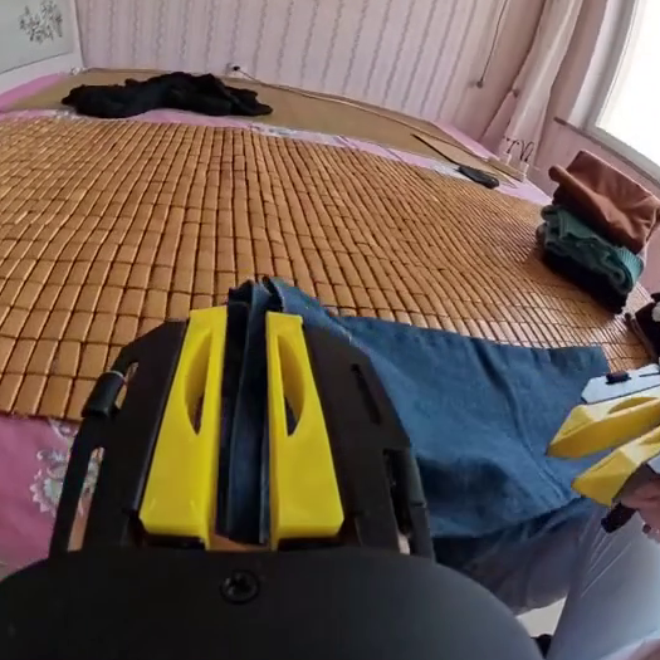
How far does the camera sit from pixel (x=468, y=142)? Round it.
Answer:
Approximately 204cm
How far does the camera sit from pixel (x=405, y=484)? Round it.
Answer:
Approximately 8cm
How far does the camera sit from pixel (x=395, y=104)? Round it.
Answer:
Approximately 216cm
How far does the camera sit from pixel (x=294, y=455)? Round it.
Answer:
Approximately 8cm
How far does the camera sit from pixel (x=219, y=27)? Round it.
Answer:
Approximately 153cm
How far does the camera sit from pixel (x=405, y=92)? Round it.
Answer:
Approximately 210cm
